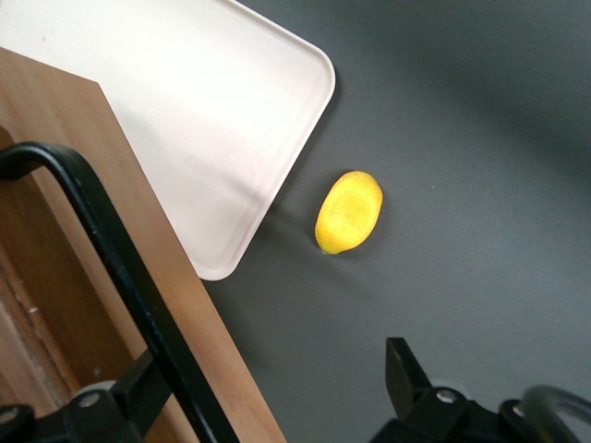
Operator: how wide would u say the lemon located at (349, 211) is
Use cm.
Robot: 5.3
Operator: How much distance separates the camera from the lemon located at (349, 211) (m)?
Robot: 0.332
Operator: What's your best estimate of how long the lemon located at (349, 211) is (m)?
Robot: 0.084
